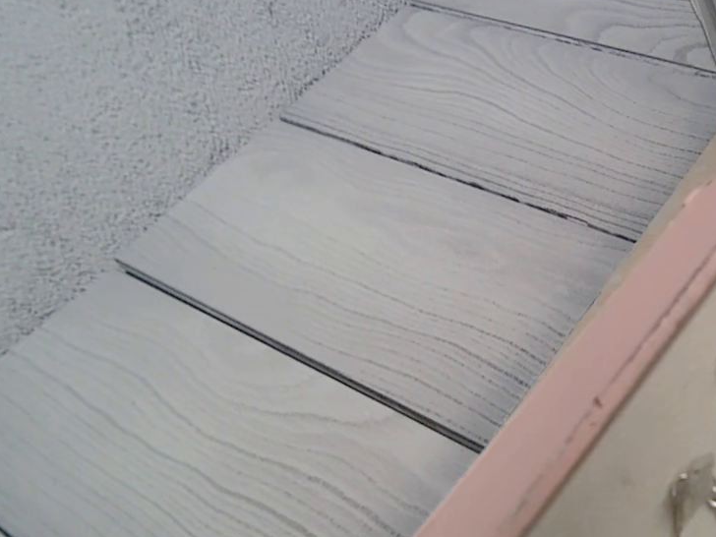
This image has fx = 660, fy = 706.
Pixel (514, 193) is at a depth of 49 cm.
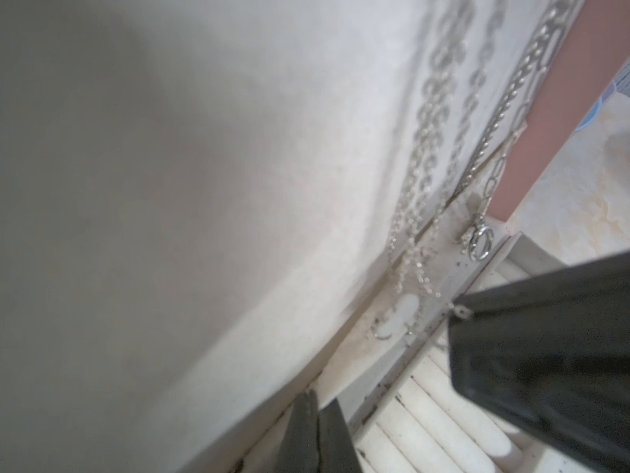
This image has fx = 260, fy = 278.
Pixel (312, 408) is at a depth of 8 cm.
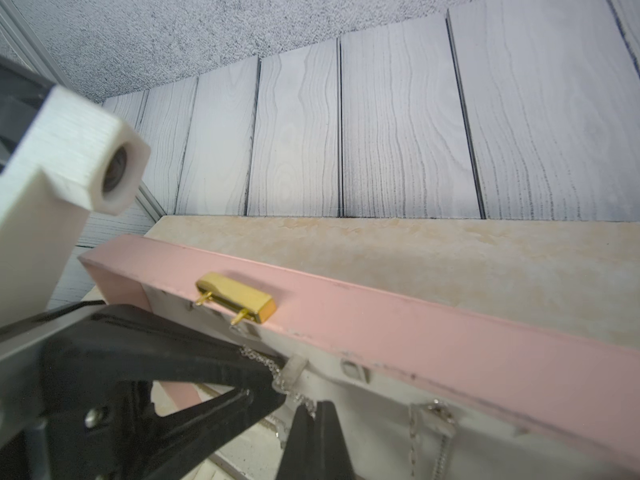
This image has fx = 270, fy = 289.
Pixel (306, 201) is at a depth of 47 cm.
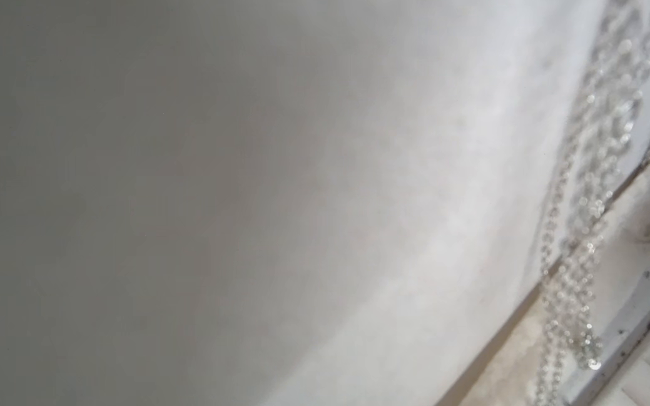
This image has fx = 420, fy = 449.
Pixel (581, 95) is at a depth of 6 cm.
